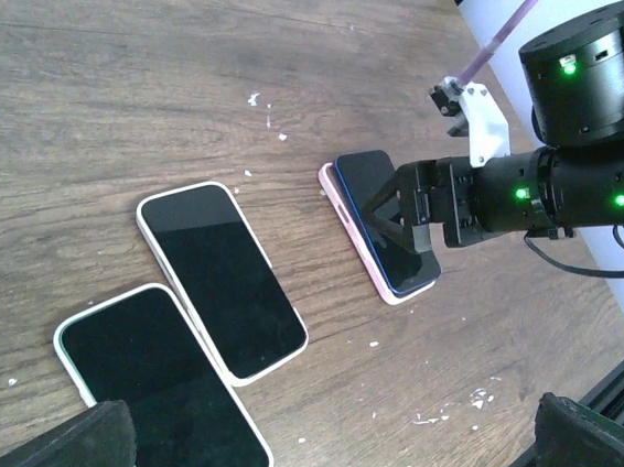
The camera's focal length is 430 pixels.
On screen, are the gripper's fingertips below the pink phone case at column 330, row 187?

Yes.

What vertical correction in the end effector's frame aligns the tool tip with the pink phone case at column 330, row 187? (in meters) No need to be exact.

The TCP, moving up or down in the tool frame to center on the pink phone case at column 330, row 187, needs to go 0.03 meters down.

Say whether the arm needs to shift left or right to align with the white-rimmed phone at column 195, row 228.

Relative to the end effector, the white-rimmed phone at column 195, row 228 falls on the left.

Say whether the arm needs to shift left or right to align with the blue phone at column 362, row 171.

Relative to the end effector, the blue phone at column 362, row 171 falls on the right.

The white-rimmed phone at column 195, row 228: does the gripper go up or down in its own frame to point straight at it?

In the gripper's own frame, the vertical direction toward the white-rimmed phone at column 195, row 228 is down.

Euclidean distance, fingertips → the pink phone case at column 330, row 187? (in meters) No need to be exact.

The gap from the gripper tips to the pink phone case is around 0.34 meters.

